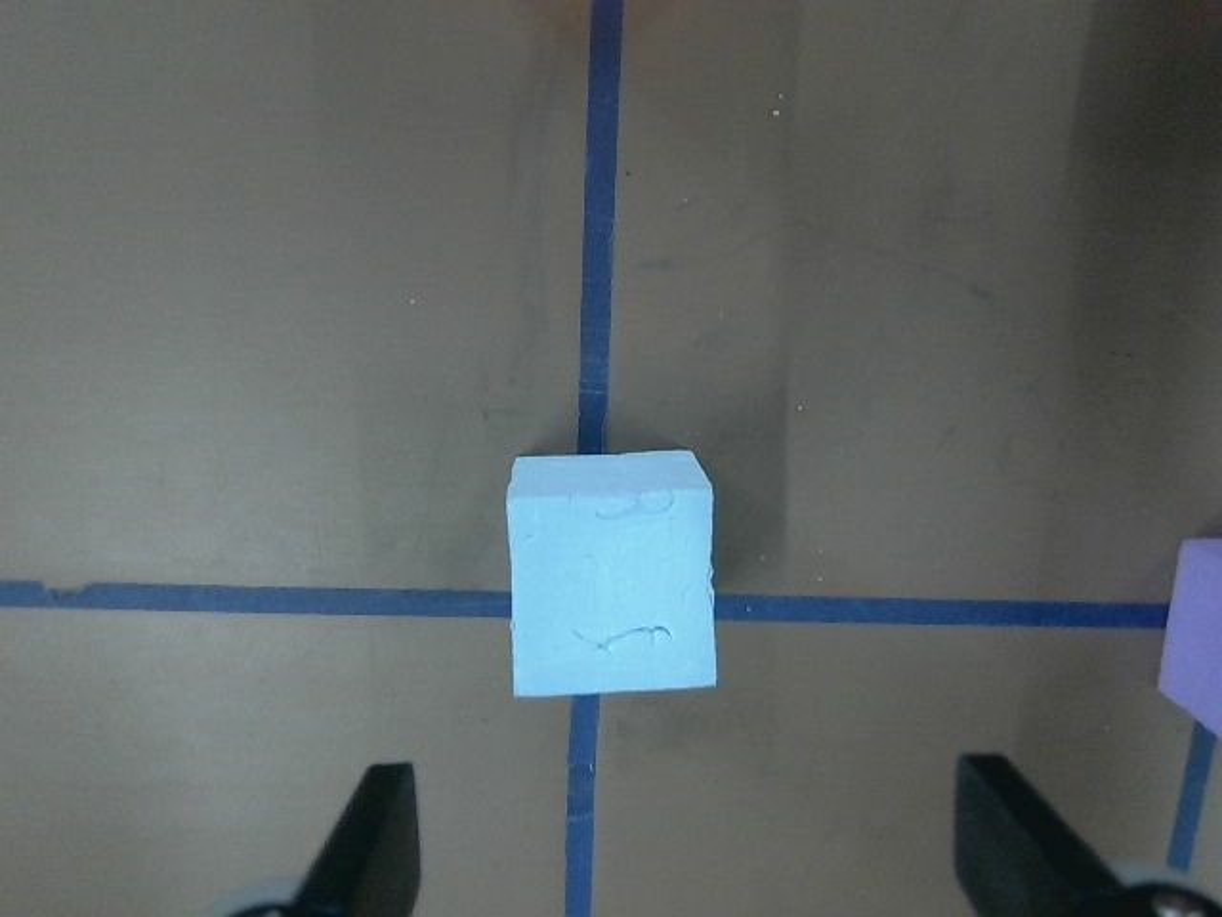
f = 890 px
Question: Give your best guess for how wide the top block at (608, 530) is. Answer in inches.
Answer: Around 2.2 in across.

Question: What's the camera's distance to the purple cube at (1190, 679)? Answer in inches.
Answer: About 12.3 in.

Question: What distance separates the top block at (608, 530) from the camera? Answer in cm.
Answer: Roughly 25.1 cm.

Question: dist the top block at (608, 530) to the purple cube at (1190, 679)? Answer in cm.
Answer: About 22.3 cm.

